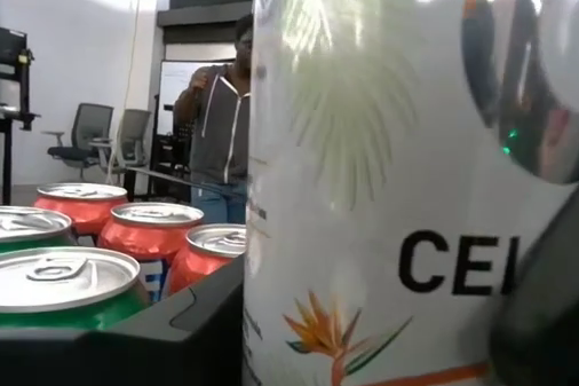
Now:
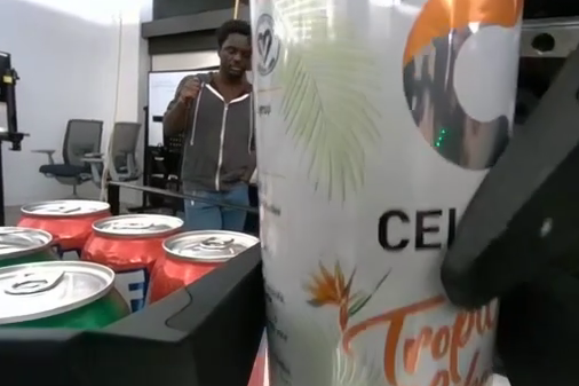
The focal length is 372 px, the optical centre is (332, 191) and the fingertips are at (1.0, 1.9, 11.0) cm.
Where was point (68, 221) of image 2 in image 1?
[84, 205]
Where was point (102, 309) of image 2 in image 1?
[127, 303]
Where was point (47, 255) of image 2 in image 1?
[67, 240]
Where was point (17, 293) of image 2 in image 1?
[40, 279]
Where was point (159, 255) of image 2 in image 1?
[181, 247]
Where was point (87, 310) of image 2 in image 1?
[113, 303]
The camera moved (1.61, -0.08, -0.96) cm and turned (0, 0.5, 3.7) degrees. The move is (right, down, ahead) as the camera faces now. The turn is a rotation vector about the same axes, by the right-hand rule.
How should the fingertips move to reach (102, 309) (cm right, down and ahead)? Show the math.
Match in image 1: (127, 303)
Lens distortion: small
Corrected for the turn = (127, 303) rotated by (0, -0.5, -3.7) degrees = (130, 317)
Shift in x = 130 - 102 = 28 px
Pixels from centre = 130 - 332 = -202 px
Depth = (focal length * move right - pixels from centre * move ahead) / shift = (372 * 1.61 - (-202) * (-0.96)) / 28 = (598.92 - 193.92) / 28 = 405 / 28 = 14.5 cm
Right of the camera ~ -9.1 cm
Down from the camera ~ 4.7 cm
Offset = (right, down, depth) - fingertips = (-9.1, 4.7, 14.5) - (1.0, 1.9, 11.0) = (-10.1, 2.8, 3.5) cm
Would closing now pinch that exact spot? no
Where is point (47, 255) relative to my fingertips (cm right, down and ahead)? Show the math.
Match in image 1: (67, 240)
Lens distortion: small
Corrected for the turn = (67, 240) rotated by (0, -0.5, -3.7) degrees = (66, 258)
Shift in x = 66 - 47 = 19 px
Pixels from centre = 66 - 332 = -266 px
Depth = (focal length * move right - pixels from centre * move ahead) / shift = (372 * 1.61 - (-266) * (-0.96)) / 19 = (598.92 - 255.36) / 19 = 343.56 / 19 = 18.1 cm
Right of the camera ~ -14.1 cm
Down from the camera ~ 3.2 cm
Offset = (right, down, depth) - fingertips = (-14.1, 3.2, 18.1) - (1.0, 1.9, 11.0) = (-15.1, 1.3, 7.1) cm
Would closing now pinch that exact spot? no
